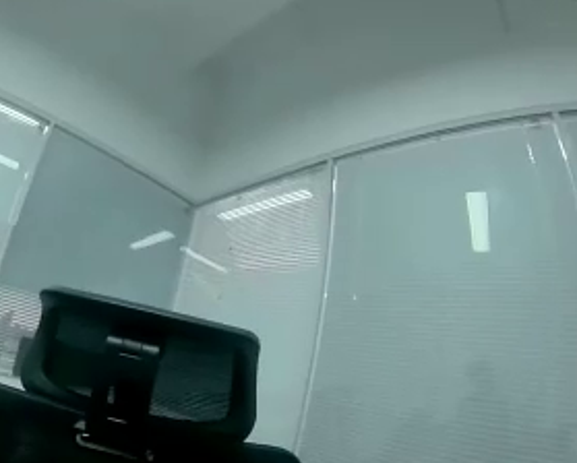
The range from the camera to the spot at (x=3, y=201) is 131.4 cm.
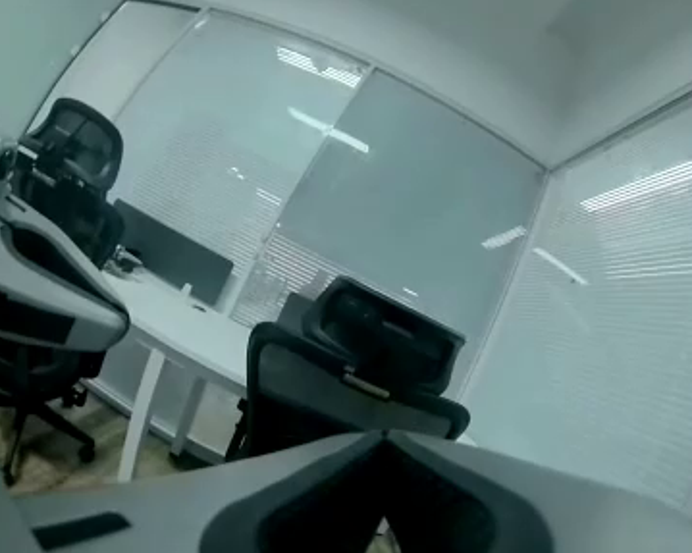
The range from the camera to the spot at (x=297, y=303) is 140.6 cm.
